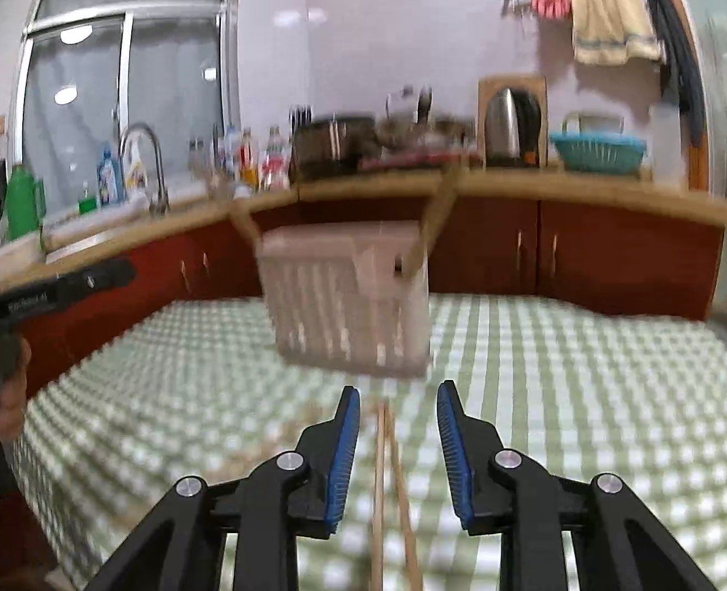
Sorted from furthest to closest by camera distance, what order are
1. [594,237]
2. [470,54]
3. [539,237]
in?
[470,54] > [539,237] > [594,237]

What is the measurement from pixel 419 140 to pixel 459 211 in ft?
1.154

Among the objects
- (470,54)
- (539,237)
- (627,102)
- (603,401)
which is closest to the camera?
(603,401)

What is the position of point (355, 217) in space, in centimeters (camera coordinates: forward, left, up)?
(89.8, 2.3, 20.8)

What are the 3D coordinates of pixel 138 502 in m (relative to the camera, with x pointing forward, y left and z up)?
(0.205, 0.199, -0.171)

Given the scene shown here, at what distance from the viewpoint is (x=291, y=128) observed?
49.91 inches

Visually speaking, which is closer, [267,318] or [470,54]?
[267,318]

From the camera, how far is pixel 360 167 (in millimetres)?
992

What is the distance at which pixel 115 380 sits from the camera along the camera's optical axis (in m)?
0.401

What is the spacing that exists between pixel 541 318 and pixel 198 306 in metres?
0.637

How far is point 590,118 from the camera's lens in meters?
0.682

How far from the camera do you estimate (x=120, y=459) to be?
0.825ft

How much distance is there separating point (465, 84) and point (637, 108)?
2.086ft

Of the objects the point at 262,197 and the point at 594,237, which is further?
the point at 262,197

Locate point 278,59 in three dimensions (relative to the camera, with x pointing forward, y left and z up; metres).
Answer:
(1.411, 0.466, 1.204)

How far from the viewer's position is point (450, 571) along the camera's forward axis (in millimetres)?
146

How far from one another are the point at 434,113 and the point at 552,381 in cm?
85.5

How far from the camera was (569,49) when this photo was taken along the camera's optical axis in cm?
75.6

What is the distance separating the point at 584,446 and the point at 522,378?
10.9cm

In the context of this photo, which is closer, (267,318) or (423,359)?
(423,359)

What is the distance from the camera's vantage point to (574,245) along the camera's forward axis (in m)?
0.539

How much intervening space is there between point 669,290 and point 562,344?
0.319 meters

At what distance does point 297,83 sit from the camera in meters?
1.528
